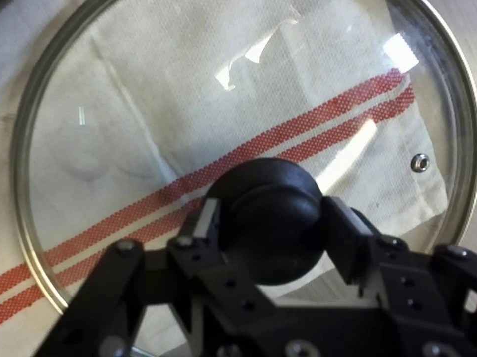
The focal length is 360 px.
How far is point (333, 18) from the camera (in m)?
0.177
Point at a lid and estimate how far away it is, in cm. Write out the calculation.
Location: (182, 88)
Edge pixels: (12, 165), (474, 90)
Span in pixels = √((474 - 12)² + (165 - 90)²) = 468 px
Real span ≈ 24.1 cm
Distance from the camera = focal length · real span / span in pixels = 360 · 24.1 / 468 = 18.5 cm
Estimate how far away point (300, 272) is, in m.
0.156
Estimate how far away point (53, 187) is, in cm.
19.3
